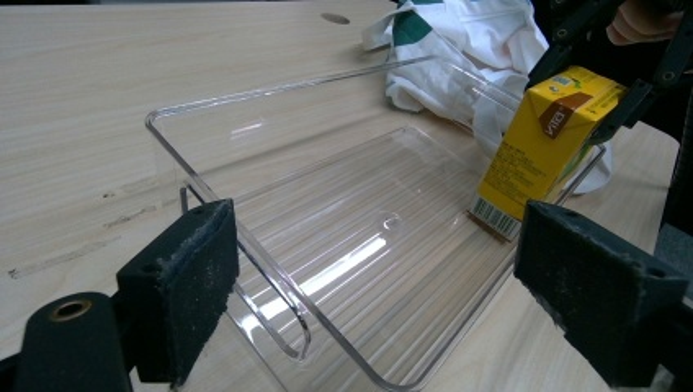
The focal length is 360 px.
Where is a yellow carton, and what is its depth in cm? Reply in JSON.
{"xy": [566, 103], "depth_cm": 19.5}
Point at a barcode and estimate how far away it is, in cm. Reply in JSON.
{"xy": [500, 222], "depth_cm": 26.2}
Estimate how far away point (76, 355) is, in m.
0.050
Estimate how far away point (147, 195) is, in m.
0.226
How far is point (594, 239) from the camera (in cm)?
7.4
